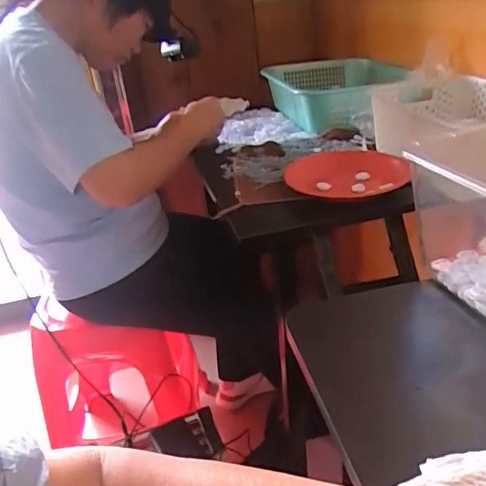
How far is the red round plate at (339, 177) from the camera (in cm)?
81.7
